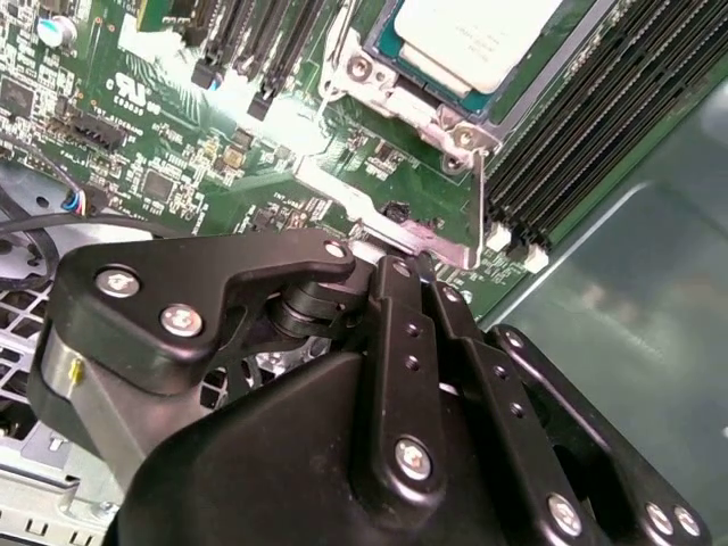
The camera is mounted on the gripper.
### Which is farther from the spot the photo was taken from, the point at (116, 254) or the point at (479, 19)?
The point at (479, 19).

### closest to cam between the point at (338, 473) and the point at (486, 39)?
The point at (338, 473).

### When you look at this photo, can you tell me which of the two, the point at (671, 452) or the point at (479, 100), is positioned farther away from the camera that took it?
The point at (479, 100).

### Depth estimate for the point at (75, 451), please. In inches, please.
~6.5 inches.

